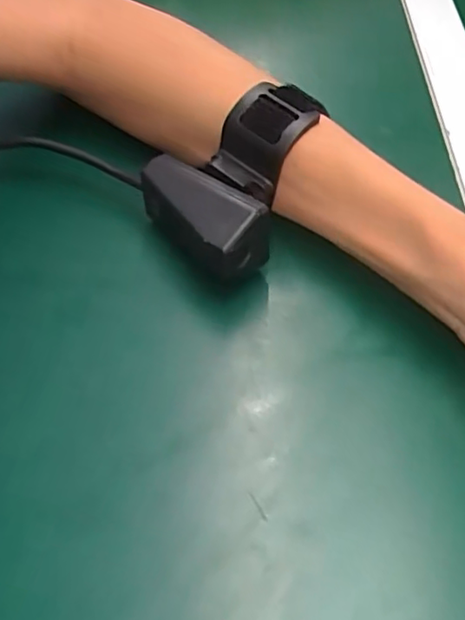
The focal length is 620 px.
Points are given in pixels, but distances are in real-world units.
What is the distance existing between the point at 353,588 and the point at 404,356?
9.3 centimetres

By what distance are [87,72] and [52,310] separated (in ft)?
0.40

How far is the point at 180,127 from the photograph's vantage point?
30.5 cm

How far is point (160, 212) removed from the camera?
301 millimetres

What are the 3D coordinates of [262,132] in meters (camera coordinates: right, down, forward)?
(0.014, -0.082, 0.278)

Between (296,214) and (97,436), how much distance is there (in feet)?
0.42

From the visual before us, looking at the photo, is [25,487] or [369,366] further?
[369,366]

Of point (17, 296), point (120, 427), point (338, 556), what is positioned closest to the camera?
point (338, 556)

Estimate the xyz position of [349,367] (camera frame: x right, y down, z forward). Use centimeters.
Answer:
(5.2, 2.4, 27.7)

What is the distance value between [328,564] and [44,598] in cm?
9.6

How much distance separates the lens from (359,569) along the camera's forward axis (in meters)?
0.24

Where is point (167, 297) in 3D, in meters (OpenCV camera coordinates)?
(-0.029, -0.007, 0.299)

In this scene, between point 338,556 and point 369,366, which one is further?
point 369,366

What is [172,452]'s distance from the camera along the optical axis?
0.26 meters

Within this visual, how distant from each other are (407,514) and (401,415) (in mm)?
39

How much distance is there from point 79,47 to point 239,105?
9.2 centimetres

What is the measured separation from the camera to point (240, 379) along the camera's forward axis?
275 millimetres

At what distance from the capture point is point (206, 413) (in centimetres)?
26.8

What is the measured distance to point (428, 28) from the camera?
17.54 inches

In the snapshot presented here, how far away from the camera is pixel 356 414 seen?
0.27m

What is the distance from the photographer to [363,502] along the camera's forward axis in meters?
0.25

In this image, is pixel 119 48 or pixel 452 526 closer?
pixel 452 526

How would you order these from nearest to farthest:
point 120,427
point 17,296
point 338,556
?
point 338,556, point 120,427, point 17,296
